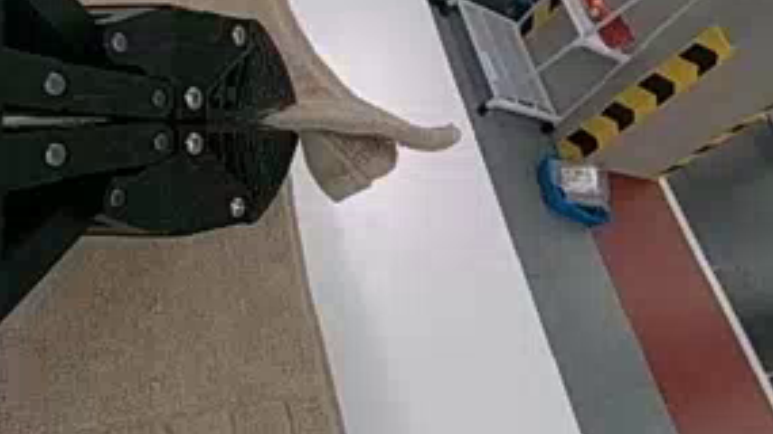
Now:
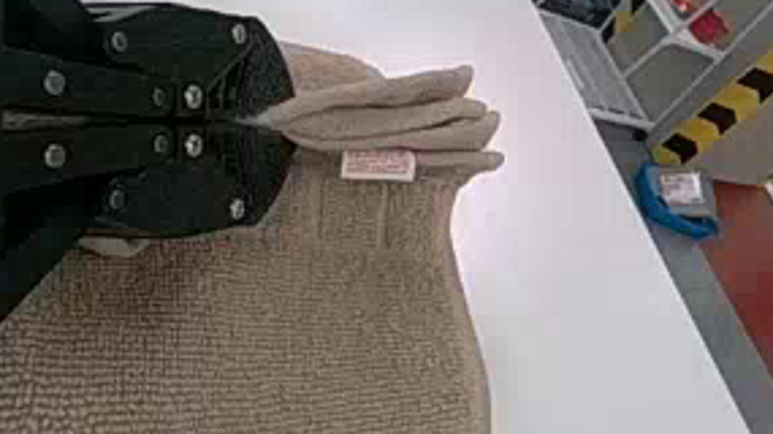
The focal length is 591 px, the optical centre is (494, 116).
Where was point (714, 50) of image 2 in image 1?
[620, 54]
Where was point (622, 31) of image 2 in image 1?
[540, 26]
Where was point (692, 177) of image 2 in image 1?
[590, 171]
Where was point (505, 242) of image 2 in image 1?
[382, 239]
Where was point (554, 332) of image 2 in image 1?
[414, 310]
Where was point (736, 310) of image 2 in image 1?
[618, 293]
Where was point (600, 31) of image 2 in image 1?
[519, 25]
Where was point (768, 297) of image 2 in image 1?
[649, 282]
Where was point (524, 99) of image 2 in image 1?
[414, 115]
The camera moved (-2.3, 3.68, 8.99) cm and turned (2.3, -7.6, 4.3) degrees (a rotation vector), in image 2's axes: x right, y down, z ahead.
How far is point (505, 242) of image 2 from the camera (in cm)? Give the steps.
Match in image 1: (382, 239)
Lens distortion: small
With the camera's turn undone = (382, 239) rotated by (-2.3, 7.6, -4.3) degrees = (471, 267)
Parallax in x = 471 - 505 = -34 px
Pixels from centre = 471 - 494 = -23 px
Depth = (focal length * move right - pixels from centre * move ahead) / parallax = (591 * (-2.3) - (-23) * 8.99) / (-34) = (-1359.3 - (-206.77)) / (-34) = -1152.53 / (-34) = 33.9 cm
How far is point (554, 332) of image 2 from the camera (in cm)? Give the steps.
Match in image 1: (414, 310)
Lens distortion: small
With the camera's turn undone = (414, 310) rotated by (-2.3, 7.6, -4.3) degrees = (508, 338)
Parallax in x = 508 - 554 = -46 px
Pixels from centre = 508 - 494 = 14 px
Depth = (focal length * move right - pixels from centre * move ahead) / parallax = (591 * (-2.3) - 14 * 8.99) / (-46) = (-1359.3 - 125.86) / (-46) = -1485.16 / (-46) = 32.3 cm
